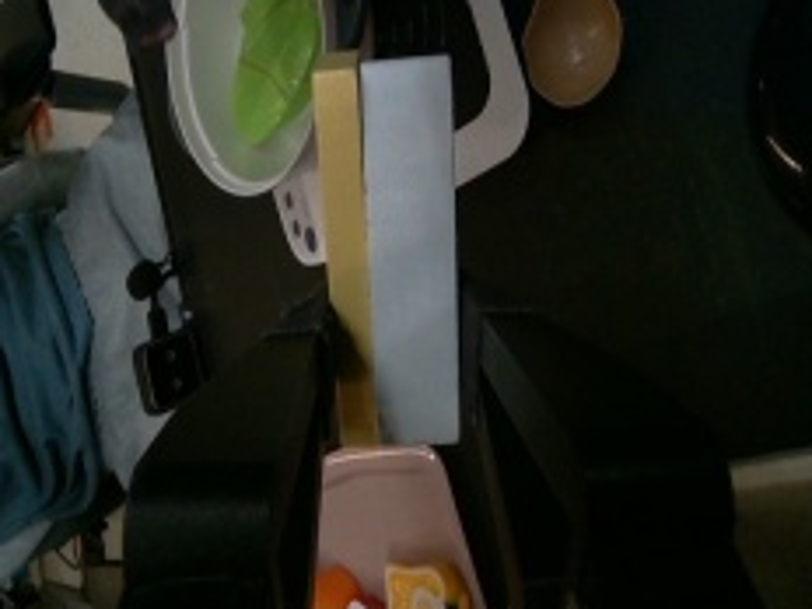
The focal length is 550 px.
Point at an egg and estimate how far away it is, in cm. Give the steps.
Pixel: (572, 43)
Endpoints: (523, 40), (621, 40)
Span in pixels = 621 - 523 = 98 px
True span: about 4.4 cm
Depth = focal length * true span / span in pixels = 550 * 4.4 / 98 = 24.7 cm
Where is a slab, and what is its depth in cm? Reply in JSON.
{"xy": [390, 232], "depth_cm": 12.2}
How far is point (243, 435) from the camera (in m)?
0.08
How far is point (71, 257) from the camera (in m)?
0.67
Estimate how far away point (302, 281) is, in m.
0.37
